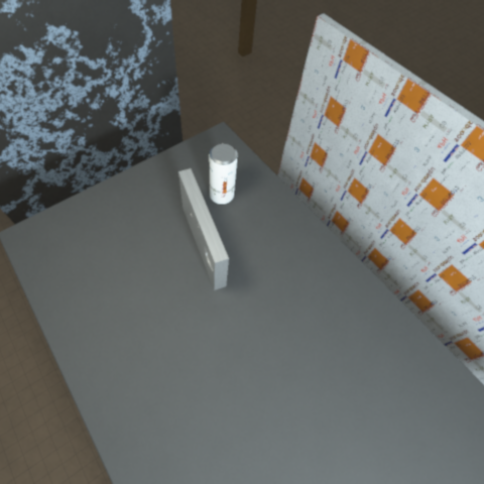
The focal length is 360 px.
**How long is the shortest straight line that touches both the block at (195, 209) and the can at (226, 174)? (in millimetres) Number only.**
41

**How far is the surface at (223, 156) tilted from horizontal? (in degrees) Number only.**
2

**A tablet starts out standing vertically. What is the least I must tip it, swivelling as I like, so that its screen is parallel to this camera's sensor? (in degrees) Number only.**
60

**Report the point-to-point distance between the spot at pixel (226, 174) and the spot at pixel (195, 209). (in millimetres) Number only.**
111

